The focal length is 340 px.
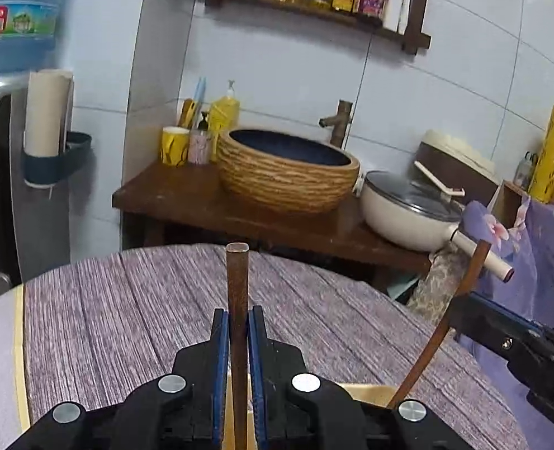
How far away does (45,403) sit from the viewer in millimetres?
251

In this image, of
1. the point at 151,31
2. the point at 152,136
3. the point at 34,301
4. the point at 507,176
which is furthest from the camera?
the point at 507,176

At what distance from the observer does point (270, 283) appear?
1.831 feet

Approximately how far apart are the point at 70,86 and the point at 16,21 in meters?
0.202

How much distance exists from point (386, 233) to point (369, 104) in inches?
19.78

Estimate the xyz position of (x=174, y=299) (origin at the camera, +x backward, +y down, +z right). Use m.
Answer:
(-0.461, 0.105, -0.143)

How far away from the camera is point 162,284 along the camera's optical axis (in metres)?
0.484

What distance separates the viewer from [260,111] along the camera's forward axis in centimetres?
109.1

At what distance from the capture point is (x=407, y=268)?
794 millimetres

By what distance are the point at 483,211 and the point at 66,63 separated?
1.143 meters

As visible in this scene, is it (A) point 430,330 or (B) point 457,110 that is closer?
(A) point 430,330

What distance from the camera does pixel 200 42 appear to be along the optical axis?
99.7 cm

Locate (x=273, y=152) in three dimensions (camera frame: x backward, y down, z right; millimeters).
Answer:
(-1014, -216, -10)

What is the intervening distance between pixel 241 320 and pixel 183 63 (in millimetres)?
1111

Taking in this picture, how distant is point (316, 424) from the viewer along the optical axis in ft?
0.213

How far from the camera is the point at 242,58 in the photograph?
102.2 cm

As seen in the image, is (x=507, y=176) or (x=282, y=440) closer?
(x=282, y=440)

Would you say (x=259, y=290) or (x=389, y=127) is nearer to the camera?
(x=259, y=290)

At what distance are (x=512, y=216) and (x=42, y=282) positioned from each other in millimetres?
1420

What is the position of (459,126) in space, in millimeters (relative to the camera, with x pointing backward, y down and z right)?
(-1090, -354, 675)

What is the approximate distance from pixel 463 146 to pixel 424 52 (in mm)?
353

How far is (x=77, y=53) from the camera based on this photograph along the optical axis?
2.120 ft

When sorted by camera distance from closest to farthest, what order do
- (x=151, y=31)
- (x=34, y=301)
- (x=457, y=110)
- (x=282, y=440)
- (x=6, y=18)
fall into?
(x=282, y=440), (x=34, y=301), (x=6, y=18), (x=151, y=31), (x=457, y=110)
